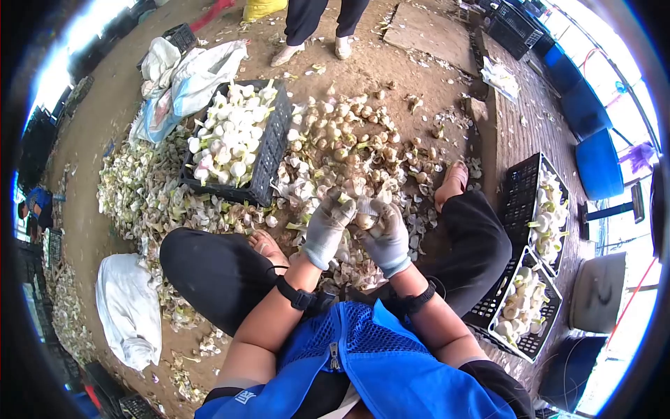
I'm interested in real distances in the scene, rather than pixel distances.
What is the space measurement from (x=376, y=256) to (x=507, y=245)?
0.328 m

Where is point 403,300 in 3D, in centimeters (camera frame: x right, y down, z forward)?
(11.7, 16.9, 36.6)

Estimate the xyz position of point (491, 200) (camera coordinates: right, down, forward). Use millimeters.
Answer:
(643, -43, 752)

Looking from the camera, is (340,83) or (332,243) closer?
(332,243)

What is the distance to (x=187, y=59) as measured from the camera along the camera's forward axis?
2.458 feet

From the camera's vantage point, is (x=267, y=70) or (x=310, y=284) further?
(x=267, y=70)

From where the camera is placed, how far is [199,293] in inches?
12.03

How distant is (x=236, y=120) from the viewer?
1.878 feet

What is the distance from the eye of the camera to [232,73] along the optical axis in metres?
0.852

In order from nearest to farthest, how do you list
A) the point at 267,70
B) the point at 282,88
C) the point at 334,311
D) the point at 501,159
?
1. the point at 334,311
2. the point at 282,88
3. the point at 501,159
4. the point at 267,70

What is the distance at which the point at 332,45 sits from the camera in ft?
3.219

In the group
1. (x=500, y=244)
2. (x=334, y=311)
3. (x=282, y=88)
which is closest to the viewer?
(x=334, y=311)

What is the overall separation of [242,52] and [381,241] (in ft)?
3.972

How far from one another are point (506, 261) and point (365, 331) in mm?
380

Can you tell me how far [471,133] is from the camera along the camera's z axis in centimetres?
94.4

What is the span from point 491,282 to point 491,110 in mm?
1014

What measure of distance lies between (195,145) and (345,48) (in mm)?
935

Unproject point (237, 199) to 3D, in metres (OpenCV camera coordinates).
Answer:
(-0.381, -0.043, 0.720)

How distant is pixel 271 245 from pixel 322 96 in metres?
0.691

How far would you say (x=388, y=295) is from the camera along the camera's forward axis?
1.317 ft

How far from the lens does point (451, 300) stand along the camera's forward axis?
399 millimetres

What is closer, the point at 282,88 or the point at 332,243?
the point at 332,243

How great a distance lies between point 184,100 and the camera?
2.310 ft
